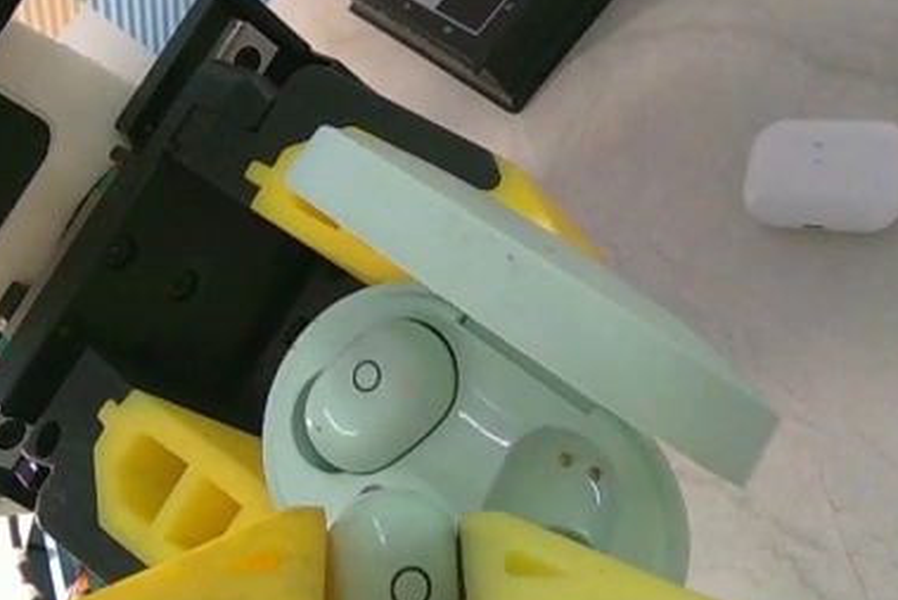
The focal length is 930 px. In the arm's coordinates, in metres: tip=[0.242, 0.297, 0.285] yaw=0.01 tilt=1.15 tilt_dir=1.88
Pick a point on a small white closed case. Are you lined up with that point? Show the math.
Small white closed case: pixel (830, 174)
Going straight down, the gripper lands at: (394, 563)
Offset right in the image ≈ 0.037 m
Offset up in the image ≈ 0.186 m
Image right, in the arm's axes = (cos(yaw), sin(yaw)) = (cos(0.01), sin(0.01)) = (1.000, 0.010)
Image up, in the arm's axes = (-sin(yaw), cos(yaw)) = (-0.010, 1.000)
Move = offset right · image right + offset up · image up = 0.037 · (1.000, 0.010) + 0.186 · (-0.010, 1.000) = (0.035, 0.186) m
New position = tip + move = (0.242, 0.297) + (0.035, 0.186) = (0.277, 0.483) m
Distance to move = √(0.035² + 0.186²) = 0.189 m
Lined up (within 0.02 m)? 0.189 ≥ 0.02, so no
